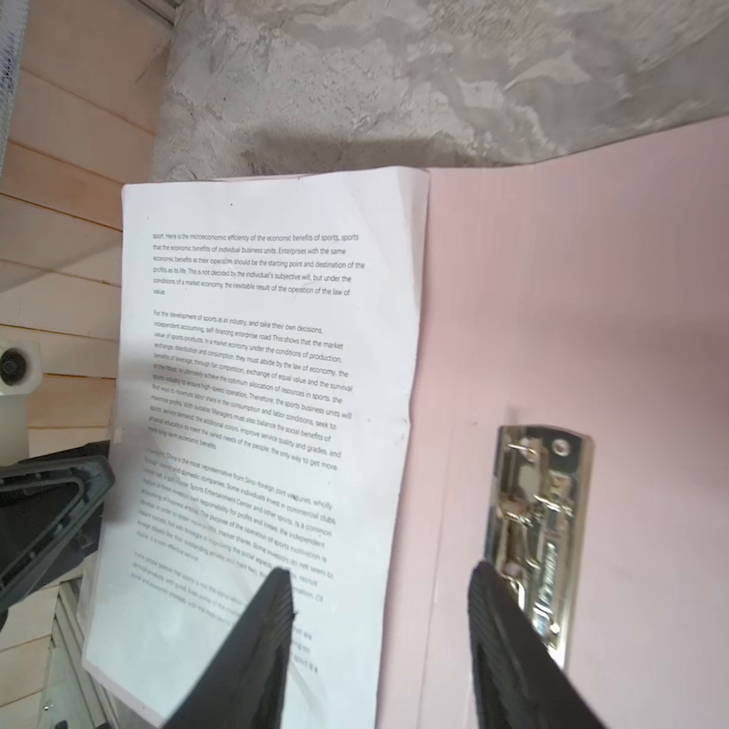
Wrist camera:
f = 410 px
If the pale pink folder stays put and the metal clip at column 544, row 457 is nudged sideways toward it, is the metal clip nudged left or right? right
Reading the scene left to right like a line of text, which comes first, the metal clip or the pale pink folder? the metal clip
